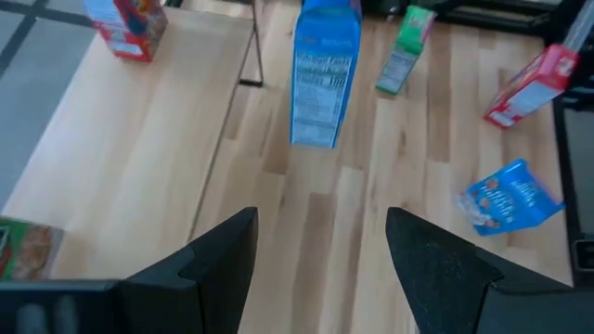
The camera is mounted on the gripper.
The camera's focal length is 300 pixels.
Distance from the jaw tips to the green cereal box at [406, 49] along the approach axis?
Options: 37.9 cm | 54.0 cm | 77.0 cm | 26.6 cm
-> 37.9 cm
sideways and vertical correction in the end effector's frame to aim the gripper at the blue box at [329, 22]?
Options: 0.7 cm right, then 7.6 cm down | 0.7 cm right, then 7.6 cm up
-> 0.7 cm right, then 7.6 cm up
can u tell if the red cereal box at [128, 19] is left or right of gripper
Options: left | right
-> left
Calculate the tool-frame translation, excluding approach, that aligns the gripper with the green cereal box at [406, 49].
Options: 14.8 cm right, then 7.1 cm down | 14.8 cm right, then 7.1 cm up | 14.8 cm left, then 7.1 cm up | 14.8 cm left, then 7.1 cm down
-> 14.8 cm right, then 7.1 cm up
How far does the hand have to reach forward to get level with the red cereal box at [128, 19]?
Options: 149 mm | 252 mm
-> 252 mm
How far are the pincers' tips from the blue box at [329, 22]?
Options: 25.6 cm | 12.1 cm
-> 12.1 cm
